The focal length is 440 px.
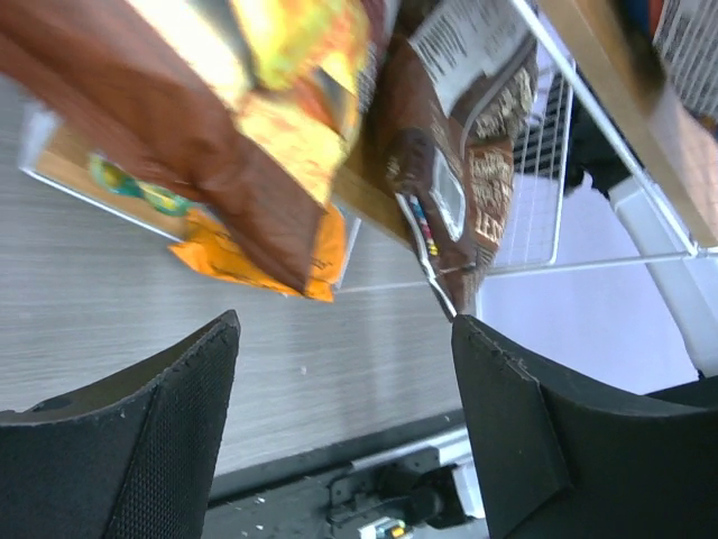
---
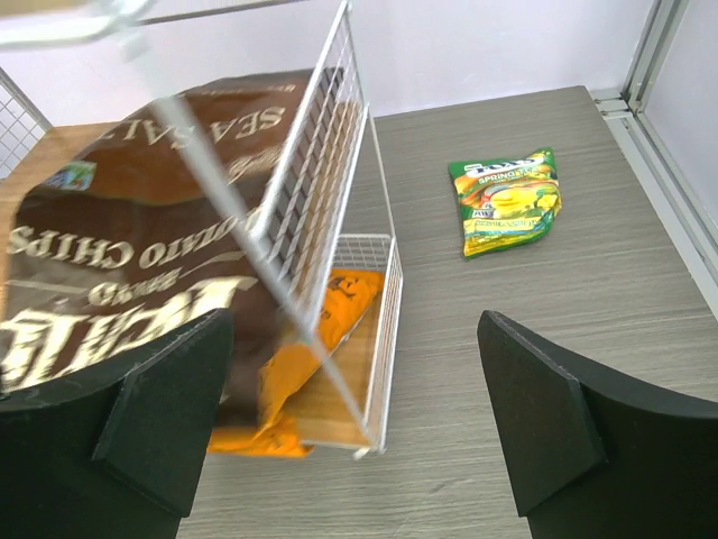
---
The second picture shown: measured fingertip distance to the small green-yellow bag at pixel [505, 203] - 41.9 cm
